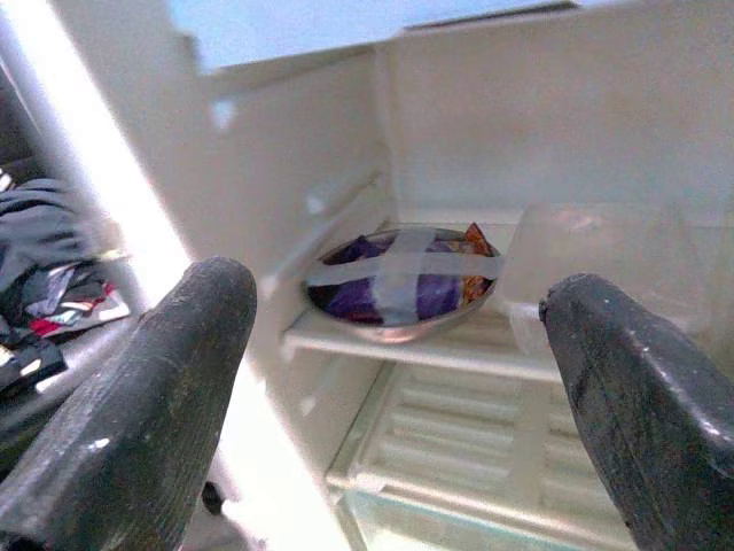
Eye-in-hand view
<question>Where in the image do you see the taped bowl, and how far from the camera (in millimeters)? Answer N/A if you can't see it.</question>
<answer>(401, 281), 344 mm</answer>
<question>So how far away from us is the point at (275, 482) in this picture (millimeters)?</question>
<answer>Close to 375 mm.</answer>
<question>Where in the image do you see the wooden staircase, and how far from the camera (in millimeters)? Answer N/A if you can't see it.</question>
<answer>N/A</answer>
